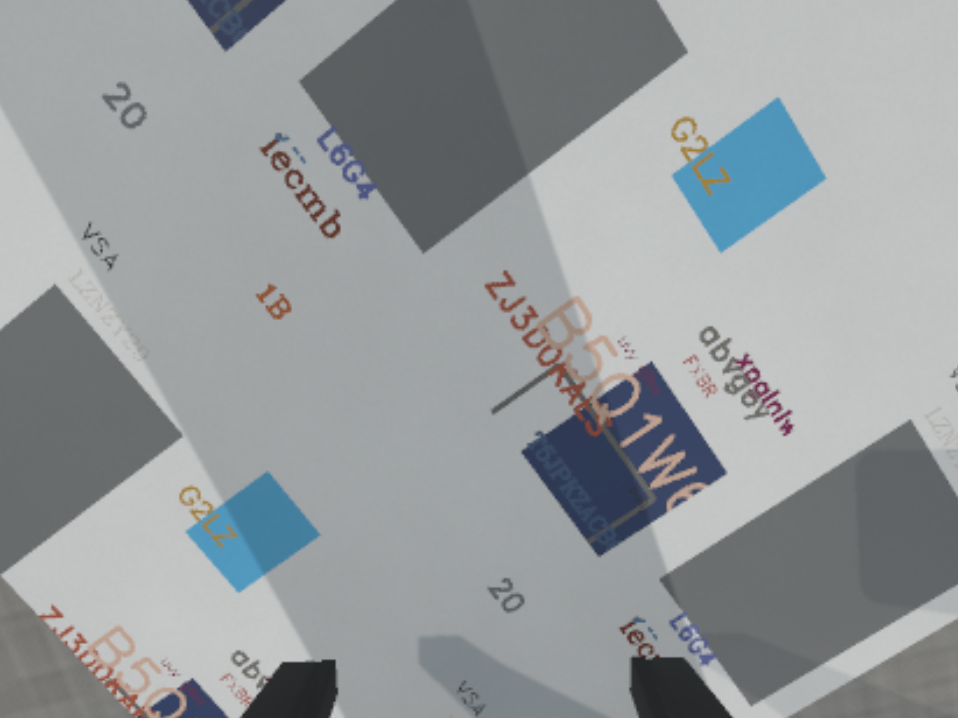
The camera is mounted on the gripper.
What distance along the pointing axis separates the jaws from the sheet of paper seen at column 495, row 304 in cm? Roughly is fine. Just the number.
3
How far is point column 397, row 341 beyond where the jaws currently end, along the gripper axis in cm? Roughly is fine. Just the number.
3
How far do the fingertips need to slide left or right to match up with point column 236, row 639 in cm? Roughly is fine. Just the number. Positive means right.
-5
how far is the hand from point column 364, row 537 at the finger tips
[cm] Roughly is fine. Just the number.
4
Is point column 236, row 639 still farther away than 8 cm along the line the tool tip is pointing?
No
